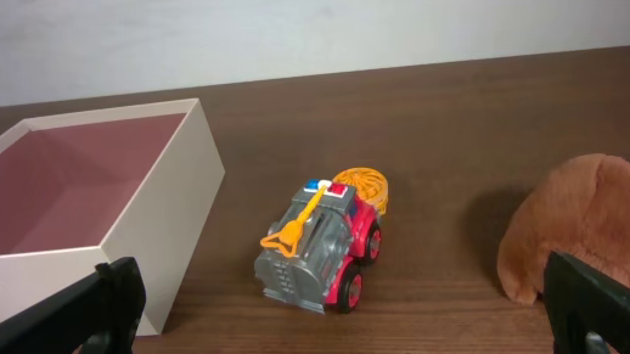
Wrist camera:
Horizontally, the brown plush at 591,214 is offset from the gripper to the right.
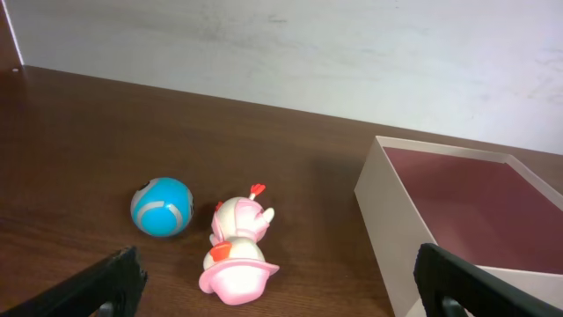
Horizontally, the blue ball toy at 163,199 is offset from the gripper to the left.
